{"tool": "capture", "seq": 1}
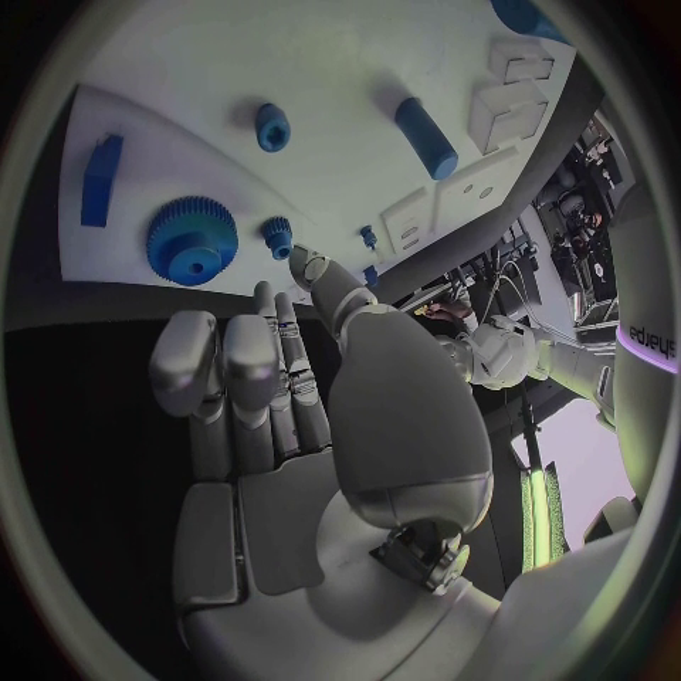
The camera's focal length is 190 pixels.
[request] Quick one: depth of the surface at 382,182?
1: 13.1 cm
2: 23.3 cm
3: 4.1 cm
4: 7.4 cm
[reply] 1: 13.1 cm
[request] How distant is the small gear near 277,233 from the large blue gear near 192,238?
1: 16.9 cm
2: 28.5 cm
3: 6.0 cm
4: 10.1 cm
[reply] 3: 6.0 cm
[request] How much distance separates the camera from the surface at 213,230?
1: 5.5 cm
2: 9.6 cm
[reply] 2: 9.6 cm
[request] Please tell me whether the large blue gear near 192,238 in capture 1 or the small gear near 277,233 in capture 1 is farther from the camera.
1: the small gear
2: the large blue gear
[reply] 1: the small gear
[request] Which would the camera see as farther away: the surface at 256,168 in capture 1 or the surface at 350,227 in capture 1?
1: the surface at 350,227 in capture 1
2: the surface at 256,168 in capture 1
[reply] 1: the surface at 350,227 in capture 1
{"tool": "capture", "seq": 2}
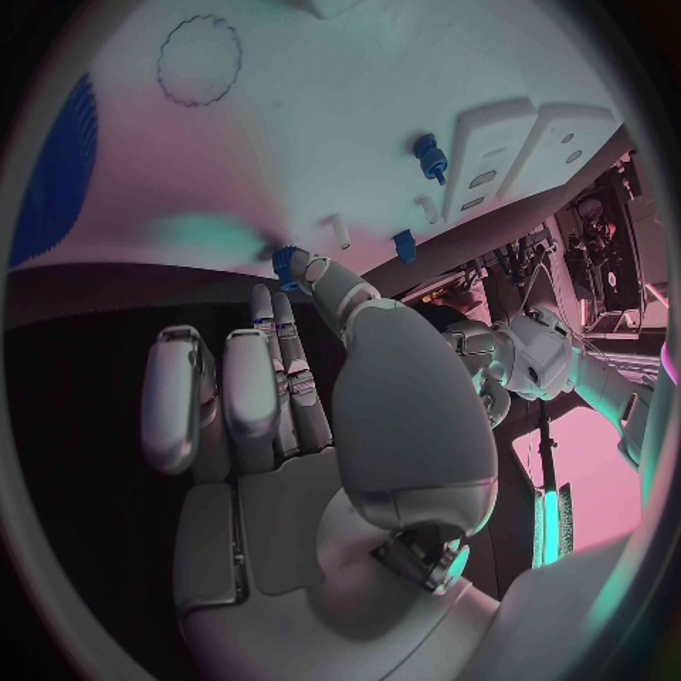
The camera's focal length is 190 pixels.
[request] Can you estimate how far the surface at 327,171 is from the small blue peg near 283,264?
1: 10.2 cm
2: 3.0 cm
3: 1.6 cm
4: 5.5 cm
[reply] 4: 5.5 cm
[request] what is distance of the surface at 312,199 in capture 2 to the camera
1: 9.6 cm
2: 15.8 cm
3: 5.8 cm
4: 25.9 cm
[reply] 1: 9.6 cm
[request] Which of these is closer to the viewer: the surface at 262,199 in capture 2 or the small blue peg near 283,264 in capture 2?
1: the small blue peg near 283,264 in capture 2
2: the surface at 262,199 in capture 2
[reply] 2: the surface at 262,199 in capture 2
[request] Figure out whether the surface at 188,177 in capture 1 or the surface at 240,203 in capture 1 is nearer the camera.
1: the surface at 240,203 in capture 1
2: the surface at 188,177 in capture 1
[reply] 2: the surface at 188,177 in capture 1
